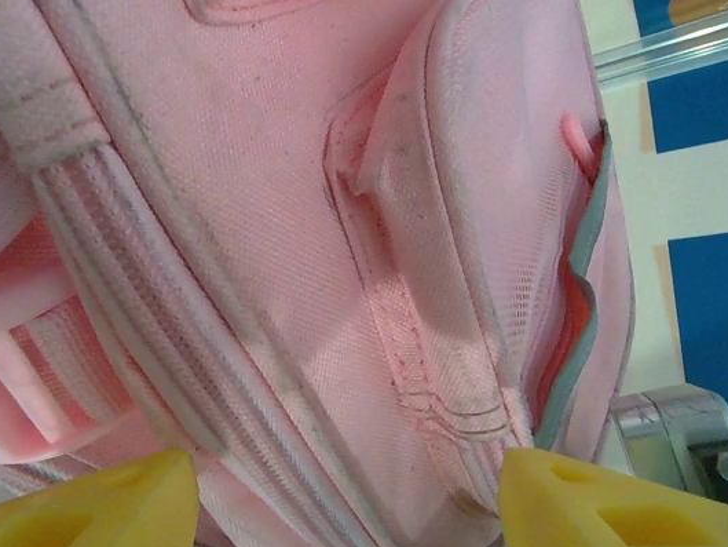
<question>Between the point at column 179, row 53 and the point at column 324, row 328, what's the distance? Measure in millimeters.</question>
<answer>Roughly 56 mm in a straight line.</answer>
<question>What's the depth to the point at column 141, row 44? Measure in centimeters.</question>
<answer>It's about 7.7 cm away.</answer>
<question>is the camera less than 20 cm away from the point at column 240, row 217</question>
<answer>Yep.</answer>
